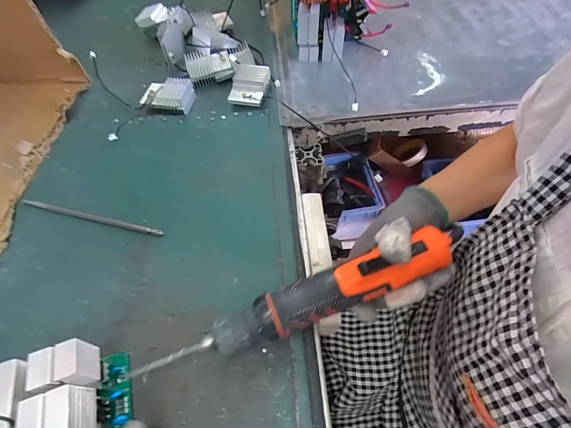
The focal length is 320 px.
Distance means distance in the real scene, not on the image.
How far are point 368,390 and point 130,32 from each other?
2.327 feet

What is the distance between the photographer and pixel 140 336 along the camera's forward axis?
0.30m

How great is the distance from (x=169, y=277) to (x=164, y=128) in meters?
0.23

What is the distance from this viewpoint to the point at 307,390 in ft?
0.91

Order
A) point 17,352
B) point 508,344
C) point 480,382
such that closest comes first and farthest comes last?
point 508,344 → point 480,382 → point 17,352

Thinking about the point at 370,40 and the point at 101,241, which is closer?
the point at 101,241

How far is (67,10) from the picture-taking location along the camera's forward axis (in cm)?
58.3

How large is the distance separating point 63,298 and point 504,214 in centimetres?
42.1

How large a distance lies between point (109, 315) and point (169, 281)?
0.202 ft

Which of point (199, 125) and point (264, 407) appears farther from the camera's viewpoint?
point (199, 125)

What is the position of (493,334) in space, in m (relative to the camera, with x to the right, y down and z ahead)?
(0.155, 0.089, 0.239)

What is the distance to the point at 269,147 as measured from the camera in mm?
423

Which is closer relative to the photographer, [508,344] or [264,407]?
[508,344]

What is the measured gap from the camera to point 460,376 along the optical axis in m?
0.28

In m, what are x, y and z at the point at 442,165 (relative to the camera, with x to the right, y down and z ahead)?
(0.413, -0.130, 0.833)

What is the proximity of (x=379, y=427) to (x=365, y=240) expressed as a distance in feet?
0.97

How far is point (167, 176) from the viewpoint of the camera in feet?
1.31

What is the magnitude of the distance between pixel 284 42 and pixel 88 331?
0.54m

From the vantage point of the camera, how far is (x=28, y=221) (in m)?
0.37

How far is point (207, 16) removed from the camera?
1.788ft

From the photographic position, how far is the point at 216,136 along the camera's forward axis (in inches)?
17.14

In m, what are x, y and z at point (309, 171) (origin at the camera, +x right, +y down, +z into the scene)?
(0.035, -0.063, 0.459)

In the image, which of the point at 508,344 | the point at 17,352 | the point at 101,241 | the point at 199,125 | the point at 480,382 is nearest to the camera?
the point at 508,344
